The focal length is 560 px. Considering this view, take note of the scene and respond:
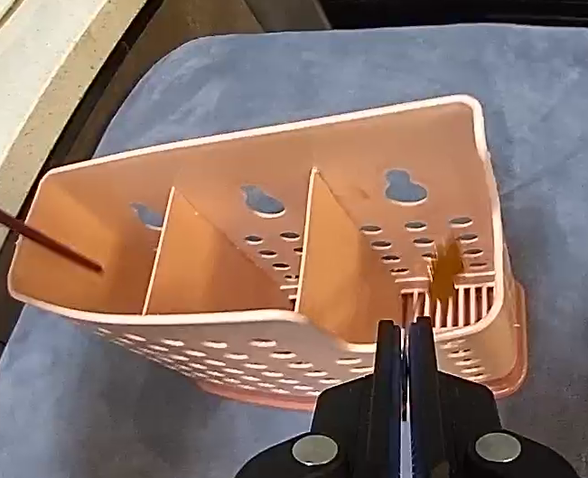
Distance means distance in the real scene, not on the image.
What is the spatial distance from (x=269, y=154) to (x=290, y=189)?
0.070 feet

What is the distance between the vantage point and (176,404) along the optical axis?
12.97 inches

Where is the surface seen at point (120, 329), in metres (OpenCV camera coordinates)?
(-0.061, 0.032, 0.189)

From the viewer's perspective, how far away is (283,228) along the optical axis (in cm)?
23.8

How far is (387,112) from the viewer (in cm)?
16.5

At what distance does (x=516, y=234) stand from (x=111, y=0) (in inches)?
17.89

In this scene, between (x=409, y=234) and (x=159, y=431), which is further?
(x=159, y=431)

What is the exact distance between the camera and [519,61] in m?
0.33

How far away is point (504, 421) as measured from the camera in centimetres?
24.4

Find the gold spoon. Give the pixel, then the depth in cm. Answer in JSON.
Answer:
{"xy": [448, 267], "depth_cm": 24.9}

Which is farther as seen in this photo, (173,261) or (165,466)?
(165,466)

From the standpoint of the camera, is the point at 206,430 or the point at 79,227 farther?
the point at 206,430

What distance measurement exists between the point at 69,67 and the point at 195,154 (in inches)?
14.55

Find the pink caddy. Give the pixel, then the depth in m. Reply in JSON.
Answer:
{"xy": [258, 281], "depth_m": 0.272}

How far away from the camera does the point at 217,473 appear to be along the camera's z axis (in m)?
0.30

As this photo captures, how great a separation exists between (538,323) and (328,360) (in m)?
0.13

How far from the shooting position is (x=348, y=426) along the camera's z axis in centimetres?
9.1

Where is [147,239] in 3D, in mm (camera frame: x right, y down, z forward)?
(-71, 1, 266)

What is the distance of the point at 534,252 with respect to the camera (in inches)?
10.73
